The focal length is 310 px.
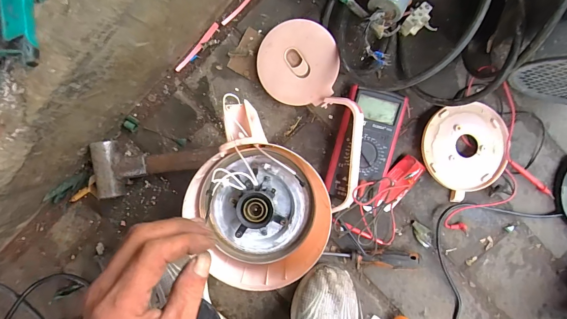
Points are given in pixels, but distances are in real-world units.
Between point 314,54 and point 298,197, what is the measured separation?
0.250 meters

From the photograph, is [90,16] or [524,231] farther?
[524,231]

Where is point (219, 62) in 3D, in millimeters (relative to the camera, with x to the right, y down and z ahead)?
(-106, -160, 506)

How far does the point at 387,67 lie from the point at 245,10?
25.0cm

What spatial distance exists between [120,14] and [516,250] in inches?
26.63

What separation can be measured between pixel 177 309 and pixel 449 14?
552 millimetres

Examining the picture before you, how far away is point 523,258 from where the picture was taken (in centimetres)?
52.1

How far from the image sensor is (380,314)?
52.8 centimetres

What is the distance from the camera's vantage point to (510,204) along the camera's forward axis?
51.4cm

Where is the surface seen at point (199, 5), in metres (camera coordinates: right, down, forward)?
(-0.120, -0.220, 0.440)

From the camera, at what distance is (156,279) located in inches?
8.28

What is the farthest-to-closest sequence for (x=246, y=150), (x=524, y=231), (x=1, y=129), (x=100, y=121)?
(x=524, y=231)
(x=100, y=121)
(x=1, y=129)
(x=246, y=150)

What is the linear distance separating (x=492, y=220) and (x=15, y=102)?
27.86 inches

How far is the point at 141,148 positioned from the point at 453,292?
0.581m

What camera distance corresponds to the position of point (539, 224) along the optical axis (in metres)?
0.516

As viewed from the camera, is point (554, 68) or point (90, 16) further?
point (554, 68)

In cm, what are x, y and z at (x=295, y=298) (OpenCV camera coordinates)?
(1.9, 23.2, 51.4)

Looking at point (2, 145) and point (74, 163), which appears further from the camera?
point (74, 163)

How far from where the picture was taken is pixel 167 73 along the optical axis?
1.675 ft

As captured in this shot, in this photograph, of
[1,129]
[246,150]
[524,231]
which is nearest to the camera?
[246,150]

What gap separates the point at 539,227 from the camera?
518 millimetres

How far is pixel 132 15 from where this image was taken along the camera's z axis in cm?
35.1

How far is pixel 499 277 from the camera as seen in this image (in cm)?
52.3
